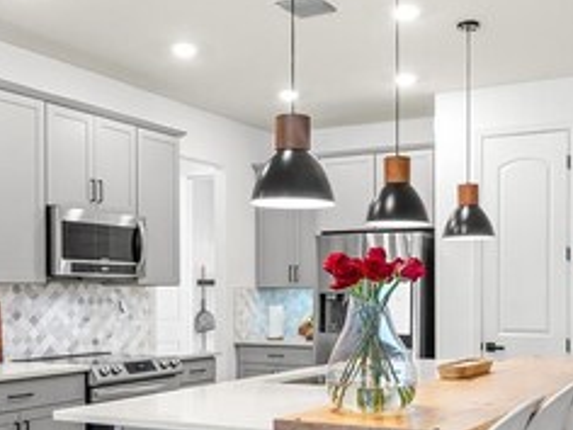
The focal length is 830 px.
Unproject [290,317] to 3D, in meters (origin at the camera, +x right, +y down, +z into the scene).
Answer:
(0.04, 0.88, 7.03)

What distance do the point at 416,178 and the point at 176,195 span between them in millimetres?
1850

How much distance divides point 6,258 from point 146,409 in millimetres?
2125

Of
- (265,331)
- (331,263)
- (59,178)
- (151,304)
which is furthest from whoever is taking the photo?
(265,331)

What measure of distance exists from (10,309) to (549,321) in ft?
11.4

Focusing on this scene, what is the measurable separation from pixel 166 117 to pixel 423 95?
1873mm

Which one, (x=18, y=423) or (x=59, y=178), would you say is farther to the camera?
(x=59, y=178)

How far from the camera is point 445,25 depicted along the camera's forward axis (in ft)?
14.9

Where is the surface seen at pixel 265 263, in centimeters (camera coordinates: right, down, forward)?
(-16, 42, 691)

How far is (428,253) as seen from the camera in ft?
20.1

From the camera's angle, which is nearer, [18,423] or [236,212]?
[18,423]

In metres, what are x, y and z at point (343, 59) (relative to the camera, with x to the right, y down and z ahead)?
(0.35, -0.93, 5.16)

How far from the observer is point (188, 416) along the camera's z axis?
255 centimetres

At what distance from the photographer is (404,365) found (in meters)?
2.28

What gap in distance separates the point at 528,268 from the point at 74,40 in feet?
10.7

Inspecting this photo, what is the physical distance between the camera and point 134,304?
577cm

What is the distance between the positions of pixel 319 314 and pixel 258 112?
5.43 feet

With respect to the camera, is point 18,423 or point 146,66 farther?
point 146,66

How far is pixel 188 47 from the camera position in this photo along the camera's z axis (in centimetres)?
496

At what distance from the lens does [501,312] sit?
5.74 m

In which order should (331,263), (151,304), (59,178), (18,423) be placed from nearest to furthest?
(331,263)
(18,423)
(59,178)
(151,304)

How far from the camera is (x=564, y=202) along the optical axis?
555 cm

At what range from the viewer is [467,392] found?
9.34 feet
